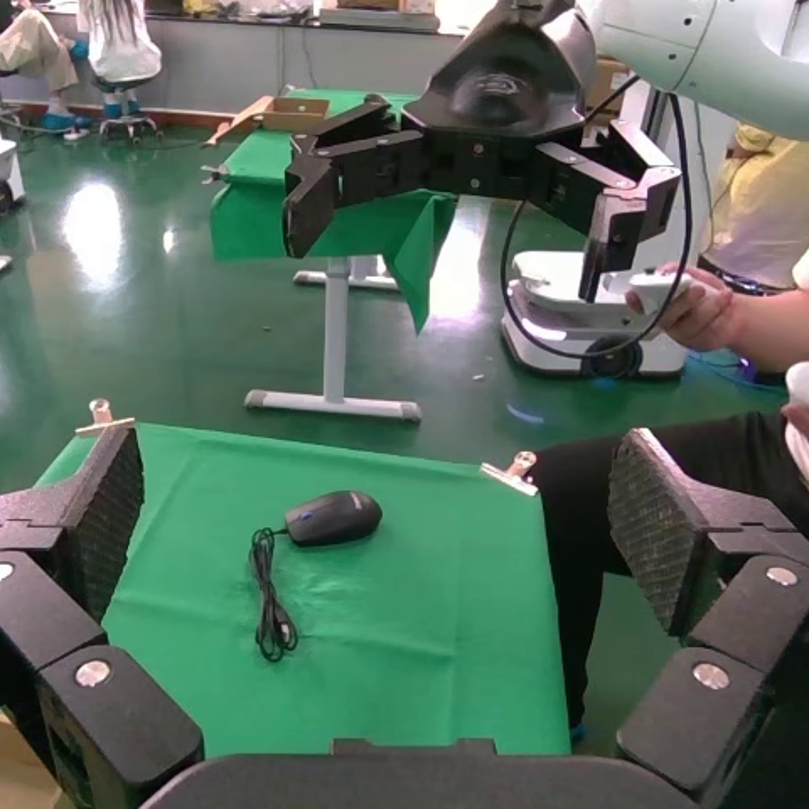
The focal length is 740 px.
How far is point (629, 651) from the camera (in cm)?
148.5
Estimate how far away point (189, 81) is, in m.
4.99
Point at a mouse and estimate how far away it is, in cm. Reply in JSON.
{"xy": [332, 521], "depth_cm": 77.0}
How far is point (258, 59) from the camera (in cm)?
486.0
